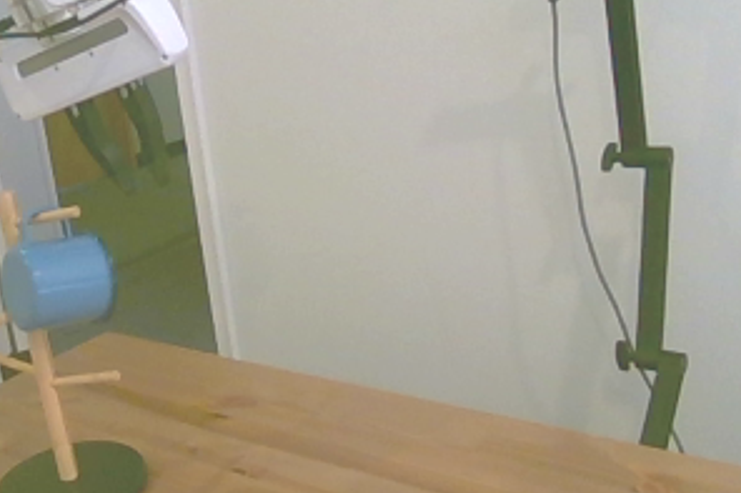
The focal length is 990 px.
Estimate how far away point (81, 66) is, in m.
0.877
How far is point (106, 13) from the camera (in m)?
0.839
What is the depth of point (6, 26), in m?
0.916
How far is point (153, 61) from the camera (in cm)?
83.8
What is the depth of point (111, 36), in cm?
84.7
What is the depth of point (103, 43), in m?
0.854
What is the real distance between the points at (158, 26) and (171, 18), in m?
0.020
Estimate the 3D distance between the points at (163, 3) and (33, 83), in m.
0.160
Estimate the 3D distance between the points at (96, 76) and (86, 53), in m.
0.021
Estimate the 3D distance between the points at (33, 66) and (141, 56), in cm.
12.5
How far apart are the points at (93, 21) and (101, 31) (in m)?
0.011
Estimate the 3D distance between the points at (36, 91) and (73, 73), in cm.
5.2
